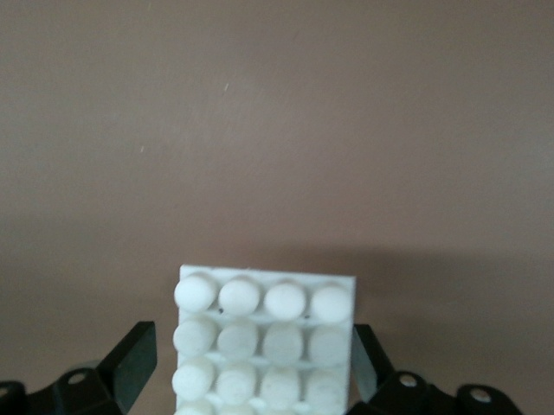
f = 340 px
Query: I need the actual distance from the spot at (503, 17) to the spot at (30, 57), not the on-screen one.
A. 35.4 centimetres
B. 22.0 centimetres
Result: A
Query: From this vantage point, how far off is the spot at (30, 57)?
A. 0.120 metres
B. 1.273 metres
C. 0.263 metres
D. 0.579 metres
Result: C
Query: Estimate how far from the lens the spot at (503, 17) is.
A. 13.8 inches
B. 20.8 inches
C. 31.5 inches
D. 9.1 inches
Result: D
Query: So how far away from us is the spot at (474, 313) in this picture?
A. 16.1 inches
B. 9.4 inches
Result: B
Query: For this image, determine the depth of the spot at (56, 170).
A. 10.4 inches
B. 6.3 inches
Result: A
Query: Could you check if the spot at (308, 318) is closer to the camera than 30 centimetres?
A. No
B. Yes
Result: B
